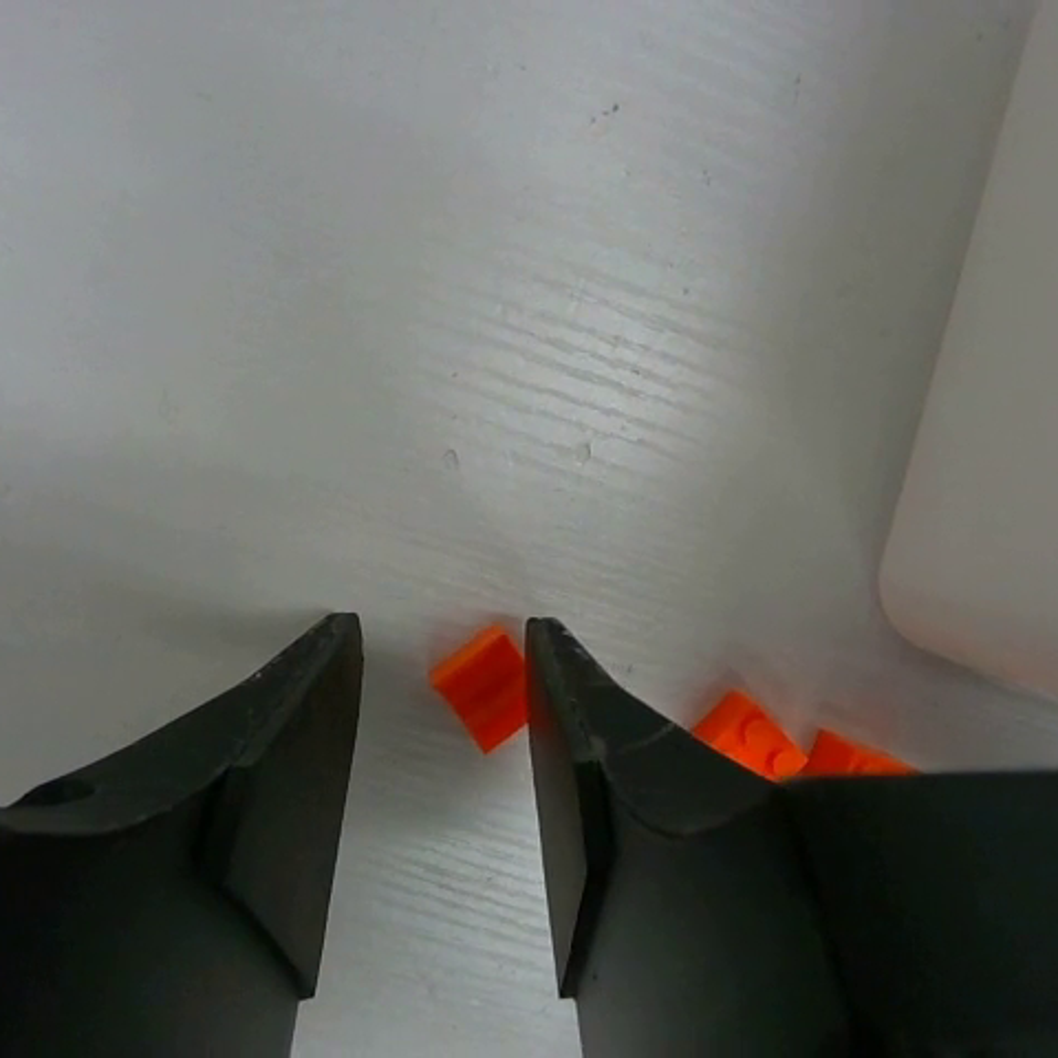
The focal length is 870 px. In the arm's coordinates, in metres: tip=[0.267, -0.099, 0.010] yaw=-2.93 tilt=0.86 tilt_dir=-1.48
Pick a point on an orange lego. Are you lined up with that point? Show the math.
Orange lego: at (479, 682)
Going straight down, the gripper lands at: (451, 631)
Gap right in the picture ~ 0.005 m
Gap up in the picture ~ -0.009 m
Picture right, in the arm's axes = (cos(yaw), sin(yaw)) = (cos(-2.93), sin(-2.93)) = (-0.978, -0.210)
Picture up, in the arm's axes = (-sin(yaw), cos(yaw)) = (0.210, -0.978)
Move = gap right * picture right + gap up * picture up = 0.005 * (-0.978, -0.210) + (-0.009) * (0.210, -0.978) = (-0.007, 0.008) m
Goal = tip + move = (0.267, -0.099) + (-0.007, 0.008) = (0.260, -0.091) m
Distance to move = sqrt((-0.007)**2 + 0.008**2) = 0.011 m
Lined up (within 0.02 m)? 0.011 < 0.02, so yes
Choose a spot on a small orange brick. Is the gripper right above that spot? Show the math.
Small orange brick: at (838, 754)
Going straight down, the gripper lands at: (451, 631)
Gap right in the picture ~ 0.071 m
Gap up in the picture ~ -0.025 m
Picture right, in the arm's axes = (cos(yaw), sin(yaw)) = (cos(-2.93), sin(-2.93)) = (-0.978, -0.210)
Picture up, in the arm's axes = (-sin(yaw), cos(yaw)) = (0.210, -0.978)
Move = gap right * picture right + gap up * picture up = 0.071 * (-0.978, -0.210) + (-0.025) * (0.210, -0.978) = (-0.075, 0.010) m
Goal = tip + move = (0.267, -0.099) + (-0.075, 0.010) = (0.192, -0.089) m
Distance to move = sqrt((-0.075)**2 + 0.010**2) = 0.076 m
Lined up (within 0.02 m)? 0.076 >= 0.02, so no
